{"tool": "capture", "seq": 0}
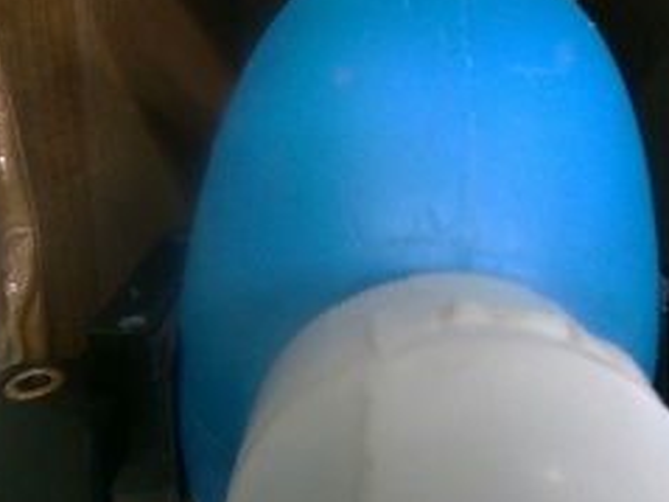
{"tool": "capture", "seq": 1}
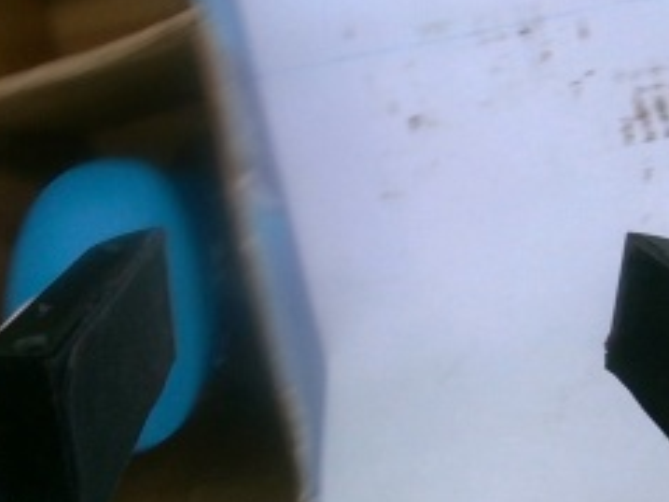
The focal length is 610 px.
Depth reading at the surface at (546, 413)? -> Around 352 millimetres
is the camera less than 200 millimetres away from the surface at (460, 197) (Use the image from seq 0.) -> Yes
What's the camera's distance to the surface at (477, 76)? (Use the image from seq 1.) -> Around 325 millimetres
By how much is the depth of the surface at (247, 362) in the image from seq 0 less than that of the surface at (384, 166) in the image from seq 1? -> 256 millimetres
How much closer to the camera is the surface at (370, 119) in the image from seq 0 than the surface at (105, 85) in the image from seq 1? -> 131 millimetres
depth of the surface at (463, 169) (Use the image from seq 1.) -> Around 332 millimetres
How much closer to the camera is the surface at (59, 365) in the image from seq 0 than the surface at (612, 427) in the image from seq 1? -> 282 millimetres
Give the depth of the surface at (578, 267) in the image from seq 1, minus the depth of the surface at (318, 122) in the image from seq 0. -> 268 millimetres
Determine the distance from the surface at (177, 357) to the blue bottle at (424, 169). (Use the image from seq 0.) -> Around 41 millimetres
